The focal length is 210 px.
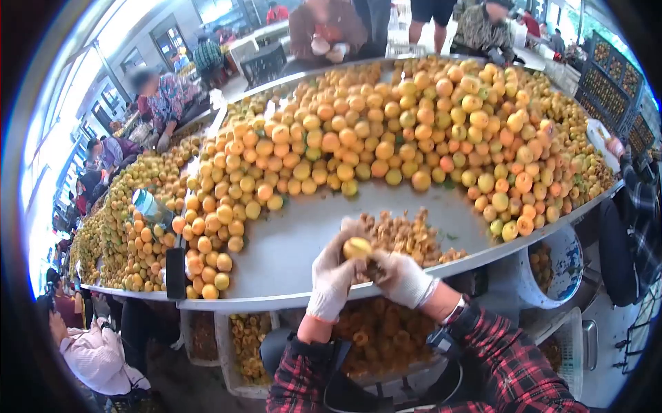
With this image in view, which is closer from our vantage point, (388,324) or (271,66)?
(388,324)

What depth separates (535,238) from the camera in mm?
372

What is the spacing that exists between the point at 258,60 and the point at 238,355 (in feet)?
7.086

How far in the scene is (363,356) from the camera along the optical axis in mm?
504

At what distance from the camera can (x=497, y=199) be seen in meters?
0.447

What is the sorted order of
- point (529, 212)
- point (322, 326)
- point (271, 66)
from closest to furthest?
point (322, 326)
point (529, 212)
point (271, 66)

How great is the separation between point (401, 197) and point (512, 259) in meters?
0.433

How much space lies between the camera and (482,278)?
771mm

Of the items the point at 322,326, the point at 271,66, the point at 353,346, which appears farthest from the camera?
the point at 271,66

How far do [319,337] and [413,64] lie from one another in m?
1.172

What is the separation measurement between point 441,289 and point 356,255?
0.150 m

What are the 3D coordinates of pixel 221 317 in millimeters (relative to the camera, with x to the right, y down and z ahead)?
(-590, 491, 752)

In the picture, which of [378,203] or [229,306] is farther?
[378,203]

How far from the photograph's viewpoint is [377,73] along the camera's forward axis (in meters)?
0.886

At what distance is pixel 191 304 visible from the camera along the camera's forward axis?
16.75 inches

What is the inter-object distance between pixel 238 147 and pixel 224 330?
790mm

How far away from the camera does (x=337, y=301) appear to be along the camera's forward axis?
12.12 inches

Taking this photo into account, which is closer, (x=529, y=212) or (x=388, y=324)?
(x=529, y=212)

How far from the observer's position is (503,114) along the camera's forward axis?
44.8cm

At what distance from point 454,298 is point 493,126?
1.558ft

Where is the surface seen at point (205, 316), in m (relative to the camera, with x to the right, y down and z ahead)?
(-0.699, 0.513, 0.758)

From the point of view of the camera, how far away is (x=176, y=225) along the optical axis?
0.516 meters

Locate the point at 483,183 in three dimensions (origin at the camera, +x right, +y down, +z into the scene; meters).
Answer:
(0.347, -0.072, 0.470)
